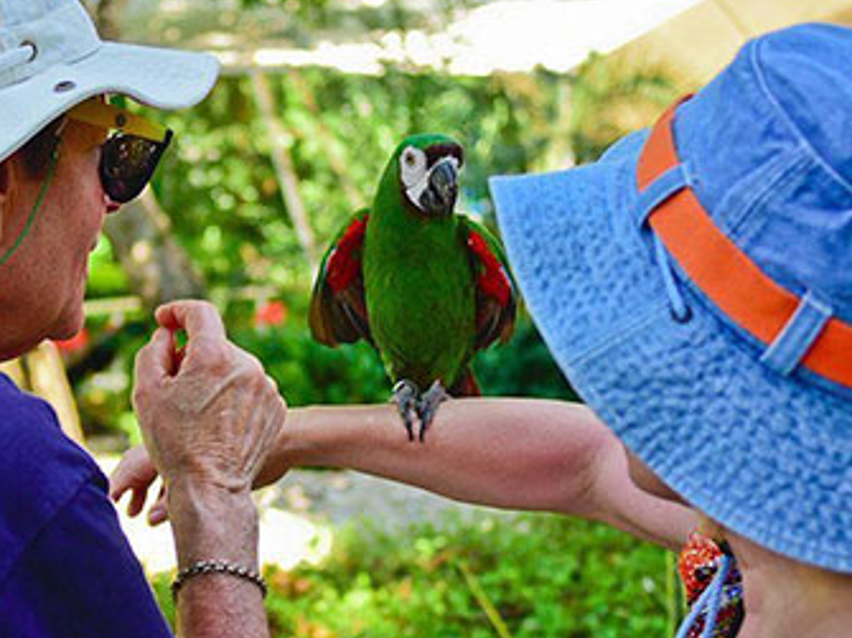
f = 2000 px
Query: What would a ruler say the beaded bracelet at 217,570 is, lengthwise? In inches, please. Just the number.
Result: 2.3
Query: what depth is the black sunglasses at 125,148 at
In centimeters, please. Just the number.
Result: 139.7
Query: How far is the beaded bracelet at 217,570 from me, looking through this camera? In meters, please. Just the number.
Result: 1.324
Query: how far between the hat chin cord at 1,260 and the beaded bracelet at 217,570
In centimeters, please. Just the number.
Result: 25.2
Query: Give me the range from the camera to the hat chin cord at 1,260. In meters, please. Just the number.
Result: 1.337
